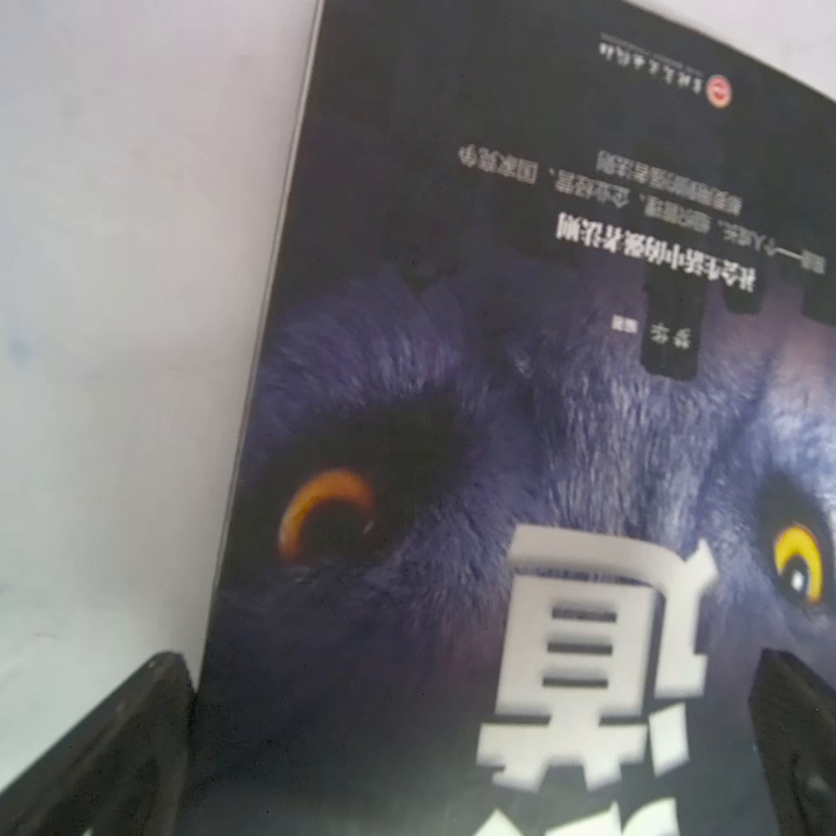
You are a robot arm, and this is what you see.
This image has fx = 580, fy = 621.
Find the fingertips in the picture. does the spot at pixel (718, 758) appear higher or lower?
The spot at pixel (718, 758) is lower in the picture.
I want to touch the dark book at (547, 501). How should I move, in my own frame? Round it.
Travel 0.02 metres right, 0.02 metres up and 0.02 metres forward.
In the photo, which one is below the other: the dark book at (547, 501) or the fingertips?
In the photo, the fingertips are below the dark book at (547, 501).
